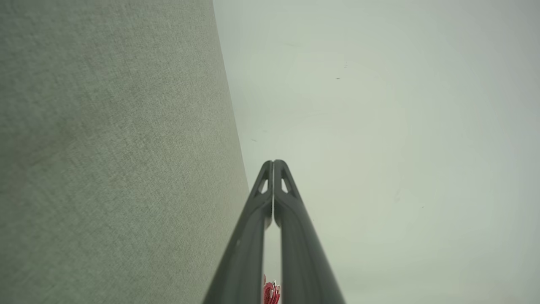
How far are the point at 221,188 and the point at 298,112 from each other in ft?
1.06

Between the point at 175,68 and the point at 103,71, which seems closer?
the point at 103,71

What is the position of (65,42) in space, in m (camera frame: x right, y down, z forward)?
(-0.123, -0.070, 0.114)

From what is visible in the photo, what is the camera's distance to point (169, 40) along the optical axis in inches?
8.85

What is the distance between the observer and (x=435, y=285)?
80.7cm

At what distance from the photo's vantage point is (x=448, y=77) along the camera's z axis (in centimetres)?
49.9

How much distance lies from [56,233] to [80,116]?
71 millimetres

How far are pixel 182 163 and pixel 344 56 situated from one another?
47.2 centimetres

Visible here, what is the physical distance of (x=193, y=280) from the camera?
253 millimetres

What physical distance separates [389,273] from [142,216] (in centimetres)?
94.6

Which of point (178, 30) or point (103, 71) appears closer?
point (103, 71)

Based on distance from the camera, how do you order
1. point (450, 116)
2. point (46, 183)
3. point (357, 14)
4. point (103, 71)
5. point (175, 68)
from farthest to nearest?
point (450, 116), point (357, 14), point (175, 68), point (103, 71), point (46, 183)

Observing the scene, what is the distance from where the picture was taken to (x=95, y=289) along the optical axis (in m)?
0.13

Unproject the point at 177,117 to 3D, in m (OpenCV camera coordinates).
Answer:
(-0.108, -0.050, 0.235)

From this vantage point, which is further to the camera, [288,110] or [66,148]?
[288,110]

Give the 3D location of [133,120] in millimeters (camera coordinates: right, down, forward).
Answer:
(-113, -32, 164)

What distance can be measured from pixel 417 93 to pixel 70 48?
0.66m

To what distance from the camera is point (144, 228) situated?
6.89 inches

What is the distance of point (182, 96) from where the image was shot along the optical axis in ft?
0.82

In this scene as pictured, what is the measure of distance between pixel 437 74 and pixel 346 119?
9.51 inches

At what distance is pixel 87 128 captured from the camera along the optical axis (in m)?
0.13

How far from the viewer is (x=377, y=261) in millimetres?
776

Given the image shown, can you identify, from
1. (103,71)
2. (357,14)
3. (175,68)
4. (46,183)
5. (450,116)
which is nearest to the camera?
(46,183)
